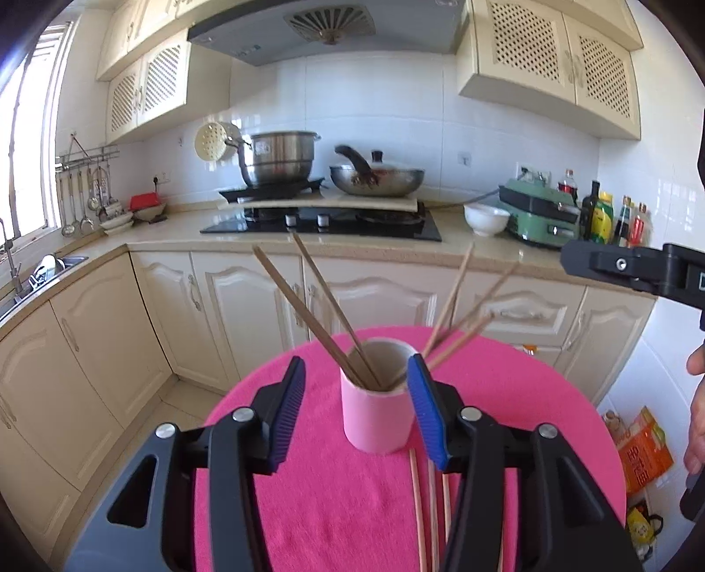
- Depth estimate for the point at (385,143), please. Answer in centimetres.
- 101.3 centimetres
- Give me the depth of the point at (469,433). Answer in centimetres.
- 6.7 centimetres
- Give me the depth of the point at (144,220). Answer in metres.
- 1.167 metres
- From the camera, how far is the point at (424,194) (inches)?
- 42.8 inches
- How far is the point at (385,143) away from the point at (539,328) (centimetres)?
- 91.8 centimetres
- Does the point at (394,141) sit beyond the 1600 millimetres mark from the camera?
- nope
